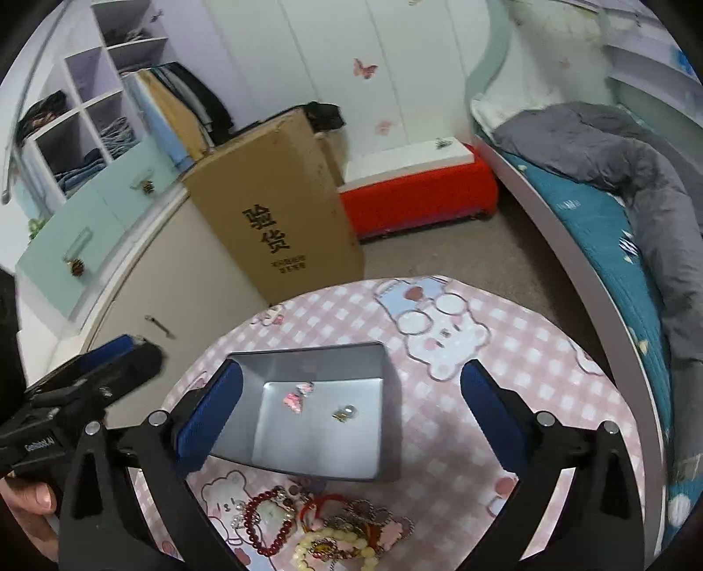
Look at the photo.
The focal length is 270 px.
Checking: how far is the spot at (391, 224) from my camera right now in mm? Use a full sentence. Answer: Looking through the camera, the spot at (391, 224) is about 1346 mm away.
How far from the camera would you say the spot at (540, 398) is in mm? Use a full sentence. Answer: The camera's distance to the spot at (540, 398) comes out to 167 mm.
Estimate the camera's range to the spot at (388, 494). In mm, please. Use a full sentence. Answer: From the lens, the spot at (388, 494) is about 162 mm away.
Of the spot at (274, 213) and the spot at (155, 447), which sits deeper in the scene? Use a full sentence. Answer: Of the spot at (274, 213) and the spot at (155, 447), the one farther from the camera is the spot at (274, 213).
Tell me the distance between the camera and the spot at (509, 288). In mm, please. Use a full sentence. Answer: The spot at (509, 288) appears at a camera distance of 1016 mm.
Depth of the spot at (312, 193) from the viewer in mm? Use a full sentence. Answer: The z-distance from the camera to the spot at (312, 193) is 863 mm.
